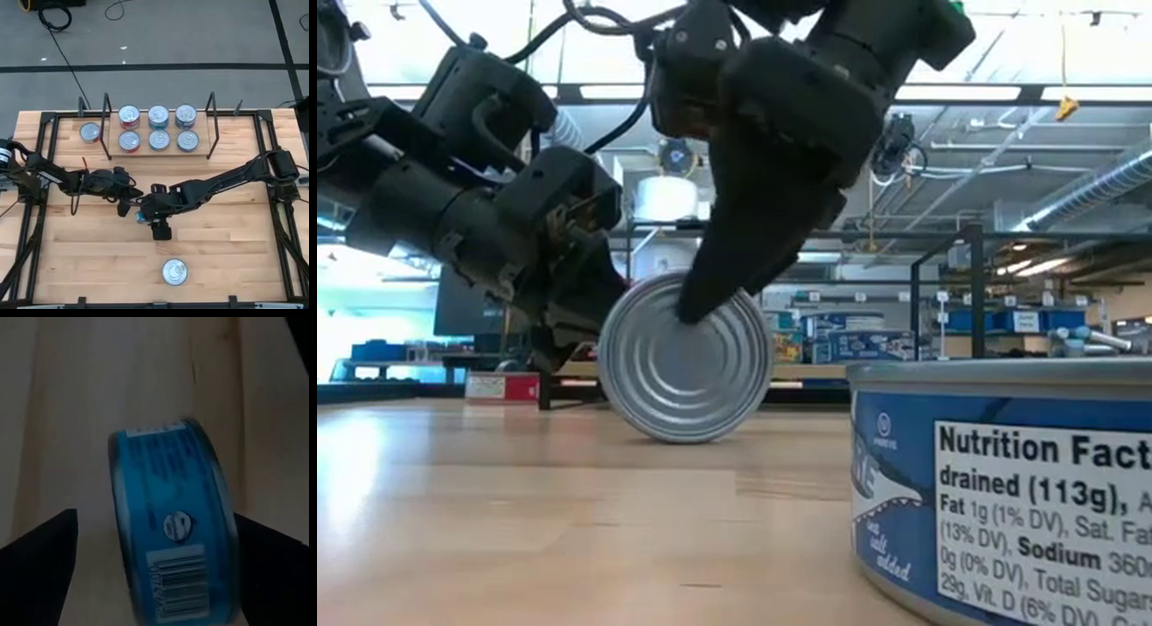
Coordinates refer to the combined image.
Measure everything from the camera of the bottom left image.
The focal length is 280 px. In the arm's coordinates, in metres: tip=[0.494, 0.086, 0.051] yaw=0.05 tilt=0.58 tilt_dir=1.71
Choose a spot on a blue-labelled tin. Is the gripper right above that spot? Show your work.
Blue-labelled tin: pixel (170, 523)
Going straight down, the gripper lands at: (147, 520)
Offset right in the image ≈ 0.005 m
Offset up in the image ≈ -0.002 m
Image right, in the arm's axes = (cos(yaw), sin(yaw)) = (cos(0.05), sin(0.05)) = (0.999, 0.050)
Image up, in the arm's axes = (-sin(yaw), cos(yaw)) = (-0.050, 0.999)
Move = offset right · image right + offset up · image up = 0.005 · (0.999, 0.050) + (-0.002) · (-0.050, 0.999) = (0.005, -0.002) m
Goal = tip + move = (0.494, 0.086) + (0.005, -0.002) = (0.499, 0.084) m
Distance to move = √(0.005² + (-0.002)²) = 0.005 m
Lined up (within 0.02 m)? 0.005 < 0.02, so yes
